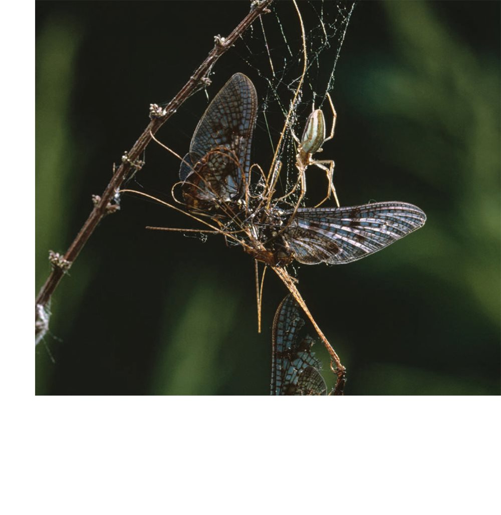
sensor-to-spider at pixel [314, 147] distance:
4.8 inches.
3D dist the spider at pixel [314, 147] to the mayfly at pixel [270, 215]:
0.5 inches.
viewer distance to the mayfly at pixel [270, 215]:
4.6 inches.
depth reading for pixel [301, 93]:
5.0 inches.
pixel [92, 332] z-depth:
5.3 inches.
pixel [78, 310] camera distance:
5.2 inches.
measured depth of pixel [161, 296]:
5.4 inches.
